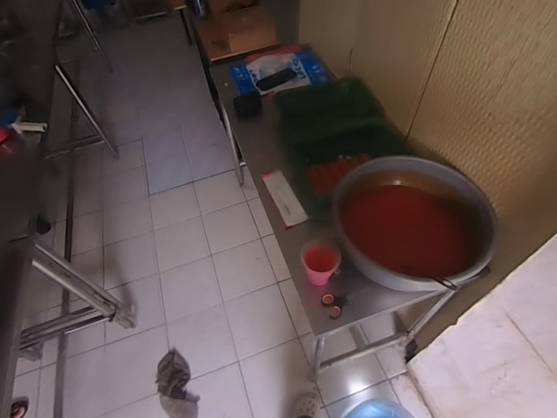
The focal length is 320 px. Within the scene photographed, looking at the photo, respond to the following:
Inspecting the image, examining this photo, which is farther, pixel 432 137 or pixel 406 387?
pixel 406 387

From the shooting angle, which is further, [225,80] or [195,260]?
[195,260]

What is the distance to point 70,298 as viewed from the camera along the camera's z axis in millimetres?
1477

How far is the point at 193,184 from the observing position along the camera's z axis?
224.4 centimetres

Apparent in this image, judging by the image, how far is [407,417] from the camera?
109.5 centimetres

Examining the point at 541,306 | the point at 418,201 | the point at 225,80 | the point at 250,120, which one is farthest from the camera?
the point at 225,80

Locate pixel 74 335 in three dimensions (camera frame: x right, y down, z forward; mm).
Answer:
(-909, 562, 1445)

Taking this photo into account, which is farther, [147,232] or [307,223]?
[147,232]

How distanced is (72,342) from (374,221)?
4.633ft

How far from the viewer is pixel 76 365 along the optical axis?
1430 mm

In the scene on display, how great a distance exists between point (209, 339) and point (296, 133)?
3.419 ft

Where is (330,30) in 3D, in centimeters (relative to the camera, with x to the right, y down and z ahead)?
(22.8, -78.3, 142.6)

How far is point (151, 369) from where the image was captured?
4.753ft

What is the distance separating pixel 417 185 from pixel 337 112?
0.612m

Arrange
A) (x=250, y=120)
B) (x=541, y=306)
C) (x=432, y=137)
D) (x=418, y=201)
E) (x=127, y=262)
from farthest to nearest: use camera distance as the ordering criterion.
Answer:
(x=127, y=262), (x=250, y=120), (x=432, y=137), (x=418, y=201), (x=541, y=306)

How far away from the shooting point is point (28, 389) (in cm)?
144.1

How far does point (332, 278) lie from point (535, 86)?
583mm

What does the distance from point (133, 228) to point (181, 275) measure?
514 millimetres

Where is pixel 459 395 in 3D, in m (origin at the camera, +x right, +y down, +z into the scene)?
(0.602, 0.618, 1.078)

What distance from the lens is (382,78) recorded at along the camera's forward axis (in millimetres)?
1354

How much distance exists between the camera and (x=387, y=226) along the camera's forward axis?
83.5 centimetres

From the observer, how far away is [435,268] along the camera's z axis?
2.553 ft

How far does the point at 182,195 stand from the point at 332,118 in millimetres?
1232
